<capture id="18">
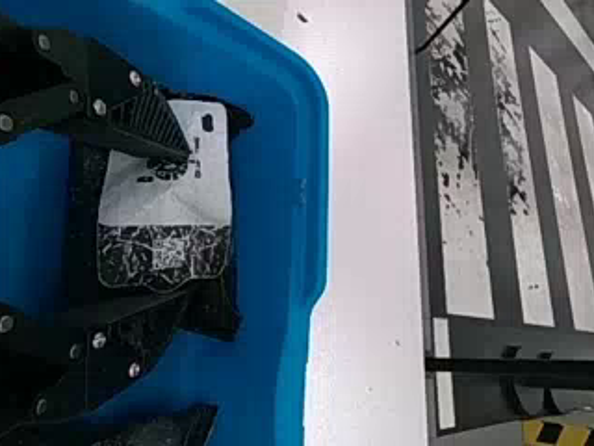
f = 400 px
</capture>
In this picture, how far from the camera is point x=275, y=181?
Roughly 8.1 inches.
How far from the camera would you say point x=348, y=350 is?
Roughly 11.0 inches.
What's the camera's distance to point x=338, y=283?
Its depth is about 11.3 inches.
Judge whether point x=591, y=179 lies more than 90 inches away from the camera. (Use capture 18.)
Yes
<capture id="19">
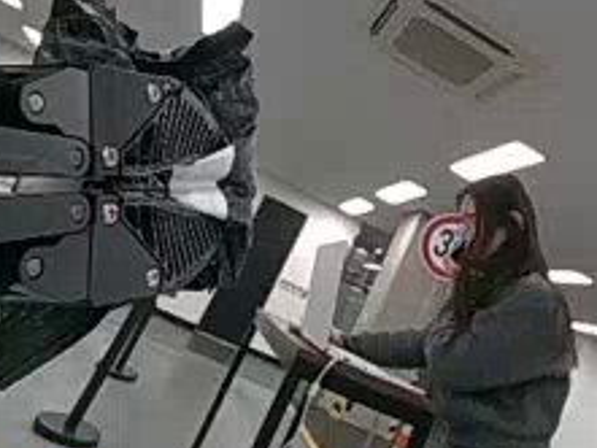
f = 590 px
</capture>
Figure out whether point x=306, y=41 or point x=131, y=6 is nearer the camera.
That's point x=306, y=41.
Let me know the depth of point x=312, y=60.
About 173.5 inches.
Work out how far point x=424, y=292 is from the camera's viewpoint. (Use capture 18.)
About 62.9 inches from the camera.
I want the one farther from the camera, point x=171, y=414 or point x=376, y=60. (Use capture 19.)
That's point x=171, y=414.
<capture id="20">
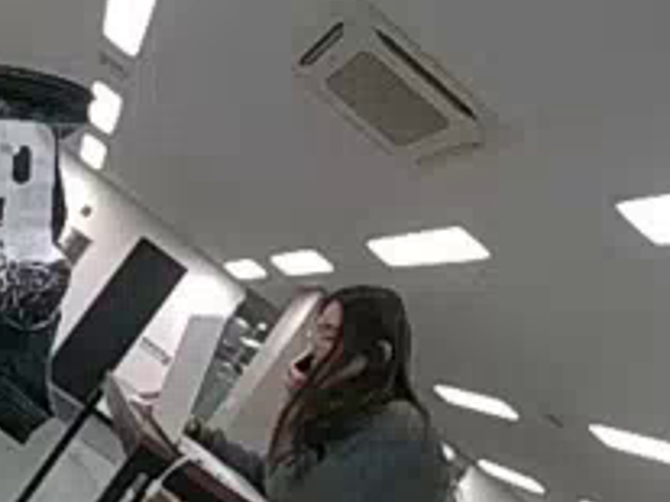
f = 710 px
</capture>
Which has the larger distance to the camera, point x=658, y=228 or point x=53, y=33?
It's point x=53, y=33.
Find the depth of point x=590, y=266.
It's about 149.6 inches away.
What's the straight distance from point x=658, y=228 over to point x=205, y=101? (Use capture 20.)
They're about 108.4 inches apart.
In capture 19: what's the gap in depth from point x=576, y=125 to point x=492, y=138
It's 28.6 inches deeper.
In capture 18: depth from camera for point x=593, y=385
76.0 inches.
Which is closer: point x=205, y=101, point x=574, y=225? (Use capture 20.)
Looks like point x=574, y=225.
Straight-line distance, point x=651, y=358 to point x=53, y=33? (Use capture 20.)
Around 177.5 inches.
